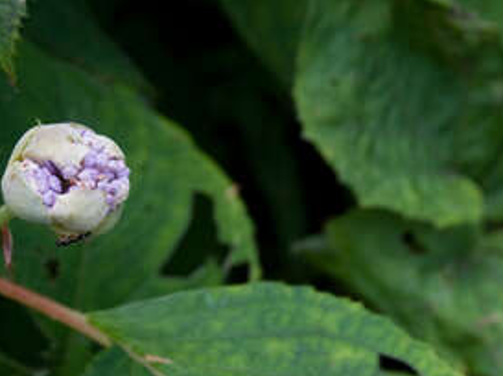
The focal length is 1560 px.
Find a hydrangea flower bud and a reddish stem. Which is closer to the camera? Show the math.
Hydrangea flower bud: at (67, 179), depth: about 21.6 cm
Reddish stem: at (35, 303), depth: about 24.7 cm
Comparison: 21.6 < 24.7
Answer: hydrangea flower bud
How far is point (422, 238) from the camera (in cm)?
35.0
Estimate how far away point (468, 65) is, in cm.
34.5
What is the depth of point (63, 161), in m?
0.215
